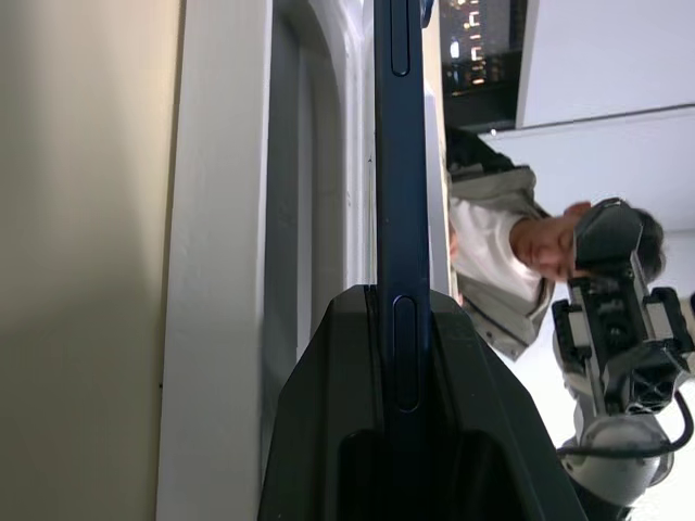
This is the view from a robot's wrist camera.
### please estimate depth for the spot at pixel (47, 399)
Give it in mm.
Depth: 74 mm.

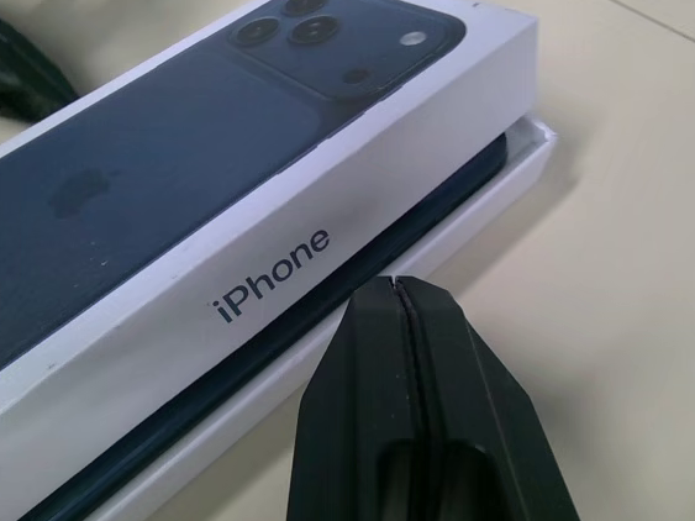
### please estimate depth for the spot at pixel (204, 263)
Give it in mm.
Depth: 89 mm.

